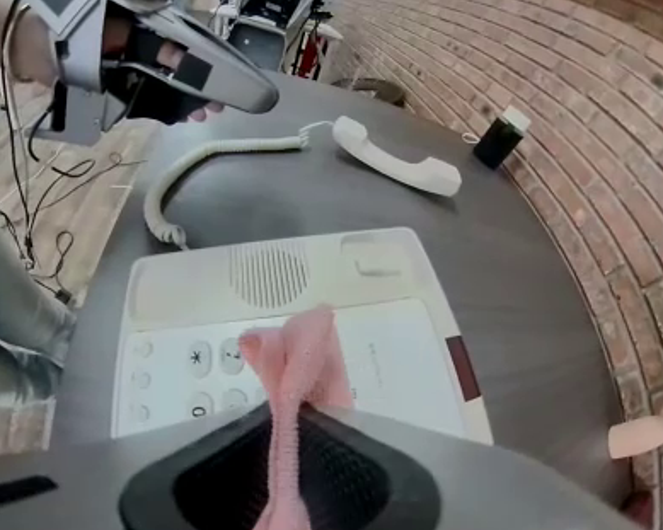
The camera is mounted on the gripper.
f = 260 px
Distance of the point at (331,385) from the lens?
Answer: 0.113 m
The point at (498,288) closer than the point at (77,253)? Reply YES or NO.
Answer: YES
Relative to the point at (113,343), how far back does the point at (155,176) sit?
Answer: 0.094 m
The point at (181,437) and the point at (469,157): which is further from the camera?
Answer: The point at (469,157)
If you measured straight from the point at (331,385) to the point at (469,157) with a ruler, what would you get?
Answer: 0.683 m
